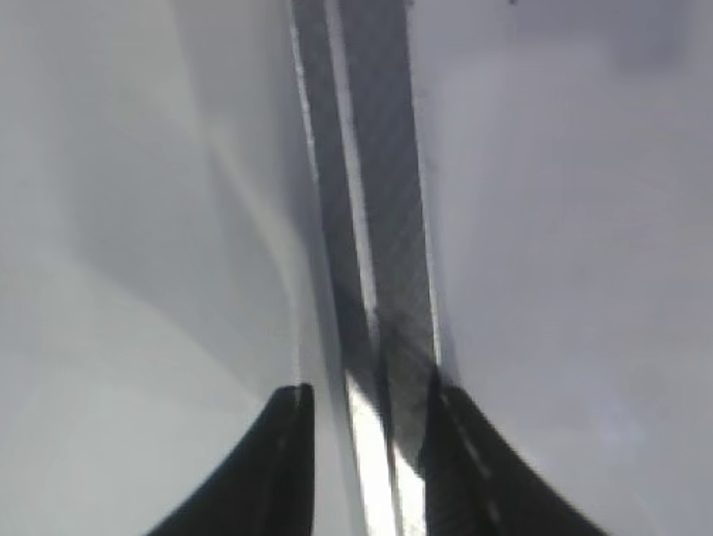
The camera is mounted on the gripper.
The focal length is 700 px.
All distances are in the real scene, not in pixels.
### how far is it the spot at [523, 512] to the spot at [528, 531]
0.4 centimetres

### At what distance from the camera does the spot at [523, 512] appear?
8.1 centimetres

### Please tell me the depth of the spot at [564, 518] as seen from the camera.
8.1 centimetres

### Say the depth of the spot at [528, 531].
7.7 centimetres

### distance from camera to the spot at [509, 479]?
8.9 centimetres

